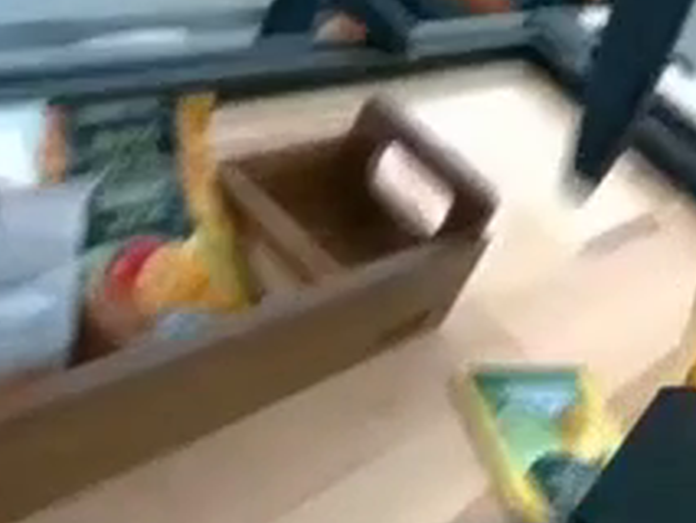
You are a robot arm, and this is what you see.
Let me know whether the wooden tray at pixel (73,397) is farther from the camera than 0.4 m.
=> No.
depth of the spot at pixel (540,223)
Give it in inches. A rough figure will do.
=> Around 21 in.
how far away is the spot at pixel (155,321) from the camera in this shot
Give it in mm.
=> Around 345 mm.
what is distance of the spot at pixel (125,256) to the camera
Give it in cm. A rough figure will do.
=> Around 35 cm.
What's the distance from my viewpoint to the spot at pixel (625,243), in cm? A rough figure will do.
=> Around 55 cm.
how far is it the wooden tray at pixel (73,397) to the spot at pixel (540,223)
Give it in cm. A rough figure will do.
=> Around 30 cm.
